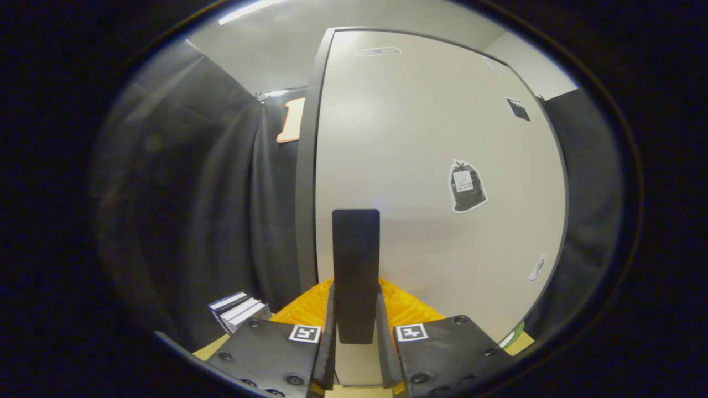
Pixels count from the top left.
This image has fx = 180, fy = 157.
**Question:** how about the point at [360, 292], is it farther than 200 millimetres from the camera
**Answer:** No.

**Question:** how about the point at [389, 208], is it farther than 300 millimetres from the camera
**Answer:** No.

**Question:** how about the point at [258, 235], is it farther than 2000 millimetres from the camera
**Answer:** No.

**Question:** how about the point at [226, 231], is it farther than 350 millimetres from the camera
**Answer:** Yes.

